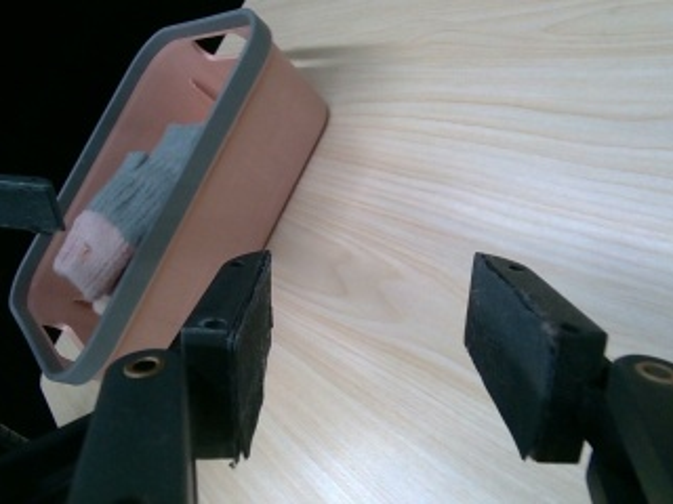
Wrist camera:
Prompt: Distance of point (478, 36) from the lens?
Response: From the look of it, point (478, 36) is 29 centimeters from the camera.

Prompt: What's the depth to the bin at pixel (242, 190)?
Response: In camera coordinates, the bin at pixel (242, 190) has a depth of 30 centimeters.

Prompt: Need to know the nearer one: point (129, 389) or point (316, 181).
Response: Of point (129, 389) and point (316, 181), the lower depth value goes to point (129, 389).

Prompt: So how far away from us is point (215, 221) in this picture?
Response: In this image, the depth of point (215, 221) is roughly 30 centimeters.

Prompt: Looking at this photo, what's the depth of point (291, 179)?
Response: The depth of point (291, 179) is 33 centimeters.

